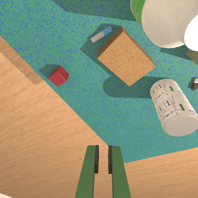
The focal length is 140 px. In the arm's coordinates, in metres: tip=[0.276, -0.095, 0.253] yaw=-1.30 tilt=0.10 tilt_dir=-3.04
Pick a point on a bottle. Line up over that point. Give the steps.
Bottle: at (178, 15)
Going straight down, the gripper lands at: (106, 50)
Offset right in the image ≈ 0.059 m
Offset up in the image ≈ 0.078 m
Image right, in the arm's axes = (cos(yaw), sin(yaw)) = (cos(-1.30), sin(-1.30)) = (0.267, -0.964)
Image up, in the arm's axes = (-sin(yaw), cos(yaw)) = (0.964, 0.267)
Move = offset right × image right + offset up × image up = 0.059 × (0.267, -0.964) + 0.078 × (0.964, 0.267) = (0.091, -0.036) m
Target = tip + move = (0.276, -0.095) + (0.091, -0.036) = (0.367, -0.131) m
Distance to move = √(0.091² + (-0.036)²) = 0.098 m
Lined up before the move (within 0.02 m)? 0.098 ≥ 0.02, so no
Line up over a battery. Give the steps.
Battery: at (101, 34)
Going straight down, the gripper lands at: (106, 50)
Offset right in the image ≈ -0.011 m
Offset up in the image ≈ 0.019 m
Image right, in the arm's axes = (cos(yaw), sin(yaw)) = (cos(-1.30), sin(-1.30)) = (0.267, -0.964)
Image up, in the arm's axes = (-sin(yaw), cos(yaw)) = (0.964, 0.267)
Move = offset right × image right + offset up × image up = -0.011 × (0.267, -0.964) + 0.019 × (0.964, 0.267) = (0.015, 0.016) m
Target = tip + move = (0.276, -0.095) + (0.015, 0.016) = (0.291, -0.079) m
Distance to move = √(0.015² + 0.016²) = 0.022 m
Lined up before the move (within 0.02 m)? 0.022 ≥ 0.02, so no
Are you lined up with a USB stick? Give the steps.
USB stick: at (195, 83)
Going straight down, the gripper lands at: (106, 50)
Offset right in the image ≈ 0.211 m
Offset up in the image ≈ -0.092 m
Image right, in the arm's axes = (cos(yaw), sin(yaw)) = (cos(-1.30), sin(-1.30)) = (0.267, -0.964)
Image up, in the arm's axes = (-sin(yaw), cos(yaw)) = (0.964, 0.267)
Move = offset right × image right + offset up × image up = 0.211 × (0.267, -0.964) + (-0.092) × (0.964, 0.267) = (-0.032, -0.228) m
Target = tip + move = (0.276, -0.095) + (-0.032, -0.228) = (0.244, -0.323) m
Distance to move = √((-0.032)² + (-0.228)²) = 0.230 m
Lined up (within 0.02 m)? 0.230 ≥ 0.02, so no
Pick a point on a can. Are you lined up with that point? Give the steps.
Can: at (173, 108)
Going straight down, the gripper lands at: (106, 50)
Offset right in the image ≈ 0.127 m
Offset up in the image ≈ -0.086 m
Image right, in the arm's axes = (cos(yaw), sin(yaw)) = (cos(-1.30), sin(-1.30)) = (0.267, -0.964)
Image up, in the arm's axes = (-sin(yaw), cos(yaw)) = (0.964, 0.267)
Move = offset right × image right + offset up × image up = 0.127 × (0.267, -0.964) + (-0.086) × (0.964, 0.267) = (-0.049, -0.145) m
Target = tip + move = (0.276, -0.095) + (-0.049, -0.145) = (0.227, -0.240) m
Distance to move = √((-0.049)² + (-0.145)²) = 0.153 m
Lined up (within 0.02 m)? 0.153 ≥ 0.02, so no
